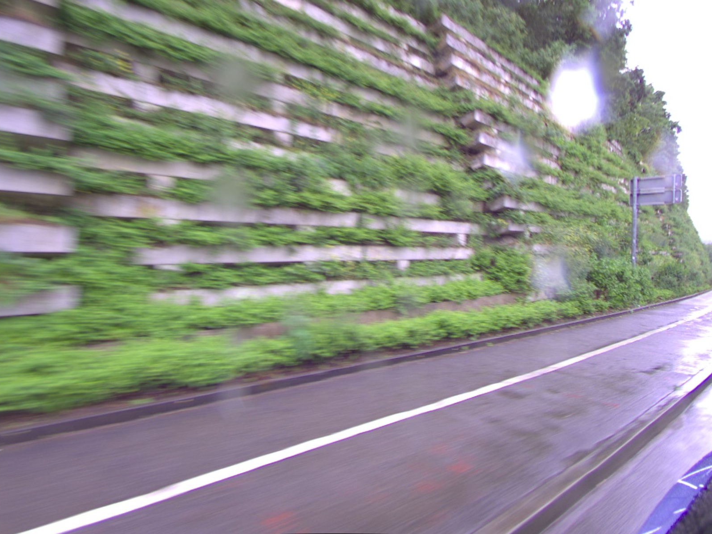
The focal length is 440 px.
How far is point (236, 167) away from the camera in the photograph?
6.62m

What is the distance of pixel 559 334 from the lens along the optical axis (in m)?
8.61

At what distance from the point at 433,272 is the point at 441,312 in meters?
1.89

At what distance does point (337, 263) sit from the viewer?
752cm

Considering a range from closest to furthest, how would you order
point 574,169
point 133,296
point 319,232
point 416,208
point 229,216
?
point 133,296 → point 229,216 → point 319,232 → point 416,208 → point 574,169

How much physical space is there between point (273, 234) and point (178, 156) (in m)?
1.72

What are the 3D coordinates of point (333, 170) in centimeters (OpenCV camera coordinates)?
(-42, -174, 824)

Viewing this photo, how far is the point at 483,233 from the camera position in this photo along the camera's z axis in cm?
1201

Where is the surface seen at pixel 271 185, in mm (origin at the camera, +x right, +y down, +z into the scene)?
(-1363, -1254, 7026)

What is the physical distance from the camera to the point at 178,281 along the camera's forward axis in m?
5.84

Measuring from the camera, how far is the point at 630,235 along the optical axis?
60.4ft

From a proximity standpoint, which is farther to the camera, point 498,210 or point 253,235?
point 498,210

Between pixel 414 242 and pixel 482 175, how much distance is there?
393 centimetres

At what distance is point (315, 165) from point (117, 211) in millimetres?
3351

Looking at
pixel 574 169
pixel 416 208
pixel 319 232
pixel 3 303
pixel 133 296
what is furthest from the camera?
pixel 574 169

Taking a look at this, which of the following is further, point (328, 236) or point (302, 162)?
point (328, 236)

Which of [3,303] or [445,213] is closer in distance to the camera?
[3,303]

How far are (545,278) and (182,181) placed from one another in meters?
9.15

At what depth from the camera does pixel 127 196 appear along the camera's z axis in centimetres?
548

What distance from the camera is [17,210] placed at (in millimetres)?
5020

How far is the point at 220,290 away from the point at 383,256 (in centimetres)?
355

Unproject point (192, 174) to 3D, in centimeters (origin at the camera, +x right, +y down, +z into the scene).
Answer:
(-234, -127, 619)

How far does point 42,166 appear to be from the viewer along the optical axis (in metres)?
4.40
